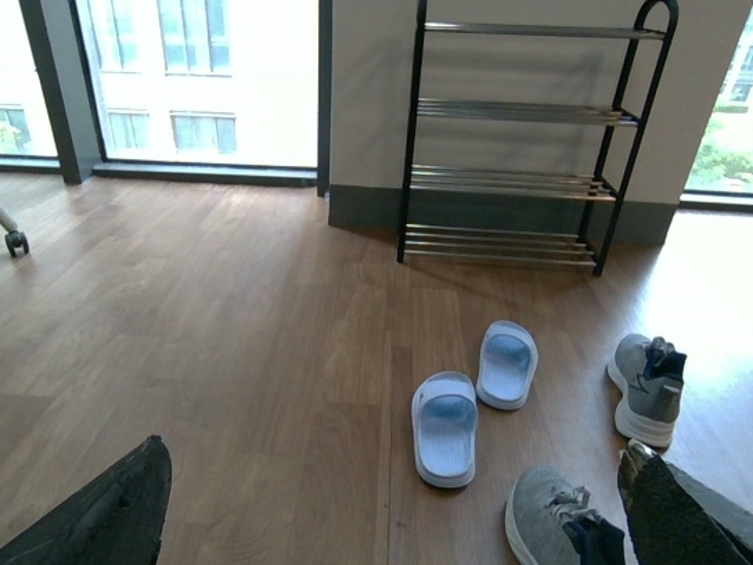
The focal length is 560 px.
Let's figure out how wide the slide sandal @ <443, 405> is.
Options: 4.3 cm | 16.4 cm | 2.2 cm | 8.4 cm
8.4 cm
